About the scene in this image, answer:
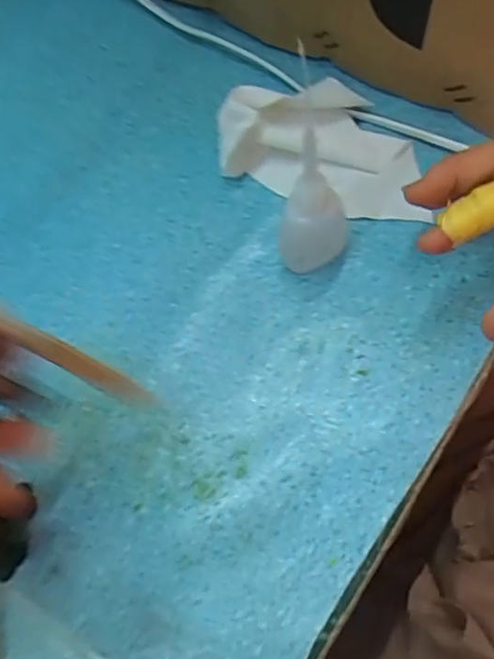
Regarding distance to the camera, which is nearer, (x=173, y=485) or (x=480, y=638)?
(x=173, y=485)

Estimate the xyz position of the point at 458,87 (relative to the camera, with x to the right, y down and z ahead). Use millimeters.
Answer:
(113, -129, 295)

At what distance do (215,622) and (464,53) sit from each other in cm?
28.7

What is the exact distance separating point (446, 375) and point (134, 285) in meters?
0.165

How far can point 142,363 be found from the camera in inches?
11.35

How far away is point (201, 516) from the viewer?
0.850ft

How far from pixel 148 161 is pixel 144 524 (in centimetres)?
19.7

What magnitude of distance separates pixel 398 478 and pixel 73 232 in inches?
8.41

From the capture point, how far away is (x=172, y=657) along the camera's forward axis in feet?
0.796

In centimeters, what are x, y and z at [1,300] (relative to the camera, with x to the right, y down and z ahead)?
(-13.0, -1.6, 30.9)

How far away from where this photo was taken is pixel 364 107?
0.316 metres

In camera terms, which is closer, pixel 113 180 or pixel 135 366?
pixel 135 366

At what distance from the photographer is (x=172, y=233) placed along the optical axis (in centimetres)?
31.3

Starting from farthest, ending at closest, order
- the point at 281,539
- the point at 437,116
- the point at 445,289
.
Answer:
the point at 437,116 → the point at 445,289 → the point at 281,539

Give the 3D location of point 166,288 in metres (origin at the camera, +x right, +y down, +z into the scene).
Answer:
(-0.042, -0.022, 0.301)

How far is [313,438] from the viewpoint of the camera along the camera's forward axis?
265mm

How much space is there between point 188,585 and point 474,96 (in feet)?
0.918

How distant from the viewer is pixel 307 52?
13.38 inches

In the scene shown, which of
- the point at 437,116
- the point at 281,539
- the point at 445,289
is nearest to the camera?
the point at 281,539

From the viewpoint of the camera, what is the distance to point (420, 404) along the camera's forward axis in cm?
26.6

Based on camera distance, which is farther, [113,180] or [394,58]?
[113,180]

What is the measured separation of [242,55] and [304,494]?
255mm

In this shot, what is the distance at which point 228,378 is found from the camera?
281 mm
